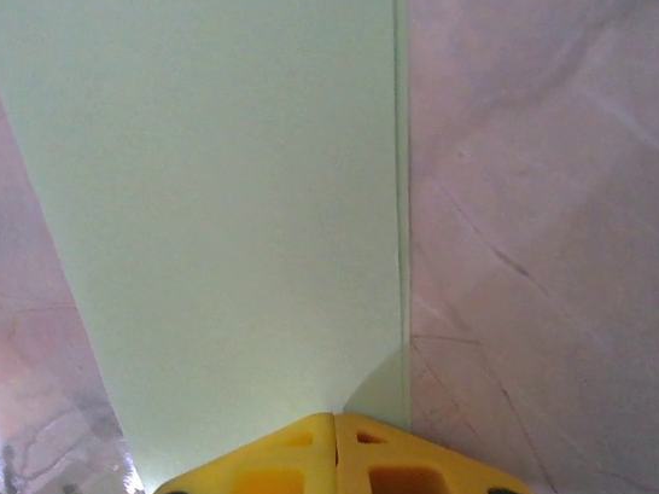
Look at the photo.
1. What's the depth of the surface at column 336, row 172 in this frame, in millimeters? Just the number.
68
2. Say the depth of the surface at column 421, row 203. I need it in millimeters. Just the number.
62
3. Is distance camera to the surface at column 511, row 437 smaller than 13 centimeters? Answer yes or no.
Yes
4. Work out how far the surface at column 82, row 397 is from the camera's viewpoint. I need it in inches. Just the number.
6.7
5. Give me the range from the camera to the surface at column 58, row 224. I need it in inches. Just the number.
4.8
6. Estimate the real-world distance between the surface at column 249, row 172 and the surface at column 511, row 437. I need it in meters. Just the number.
0.058
